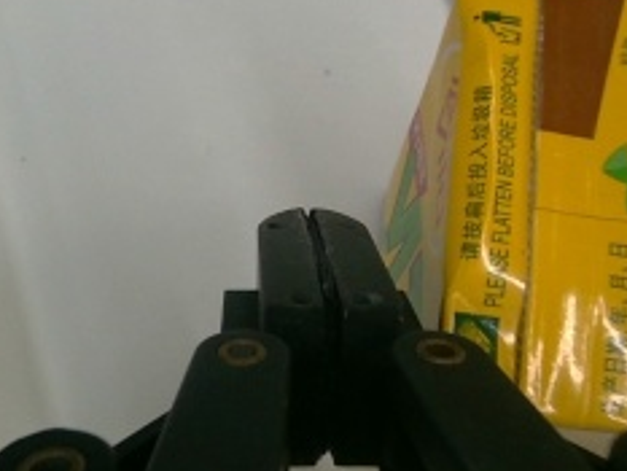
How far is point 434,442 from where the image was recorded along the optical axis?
0.062 m

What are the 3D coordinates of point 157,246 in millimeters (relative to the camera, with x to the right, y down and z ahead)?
(-51, 4, 189)

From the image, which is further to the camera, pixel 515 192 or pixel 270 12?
pixel 270 12

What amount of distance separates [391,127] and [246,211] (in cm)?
5.5

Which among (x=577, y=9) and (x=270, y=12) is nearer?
(x=577, y=9)

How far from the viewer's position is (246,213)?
0.624 ft

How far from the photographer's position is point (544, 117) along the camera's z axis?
8.9cm

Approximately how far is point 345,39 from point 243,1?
40 mm

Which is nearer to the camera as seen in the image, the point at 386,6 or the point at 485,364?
the point at 485,364

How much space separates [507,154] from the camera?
8.8 cm

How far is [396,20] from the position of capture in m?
0.204

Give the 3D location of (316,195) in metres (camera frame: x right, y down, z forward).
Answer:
(0.001, -0.013, 0.191)

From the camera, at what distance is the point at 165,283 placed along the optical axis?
18.6 cm

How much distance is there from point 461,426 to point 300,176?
138 millimetres

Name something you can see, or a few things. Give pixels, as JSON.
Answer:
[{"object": "yellow drink carton", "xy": [587, 213]}]

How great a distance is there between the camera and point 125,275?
18.8cm

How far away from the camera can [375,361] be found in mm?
77

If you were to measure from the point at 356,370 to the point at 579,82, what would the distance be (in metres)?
0.054
